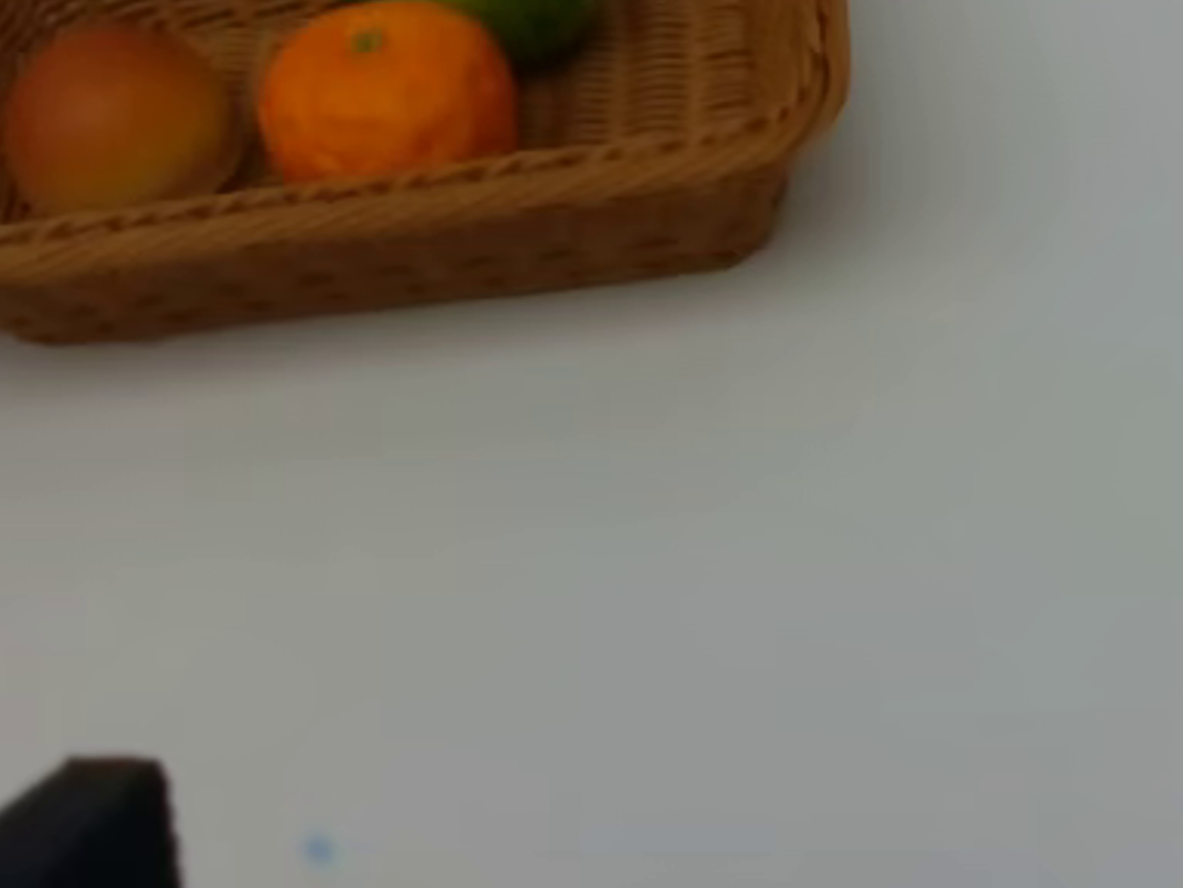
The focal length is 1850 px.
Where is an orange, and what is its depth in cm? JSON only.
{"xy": [389, 84], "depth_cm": 52.0}
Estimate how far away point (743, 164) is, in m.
0.472
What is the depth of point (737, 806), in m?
0.428
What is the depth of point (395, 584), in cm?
48.6
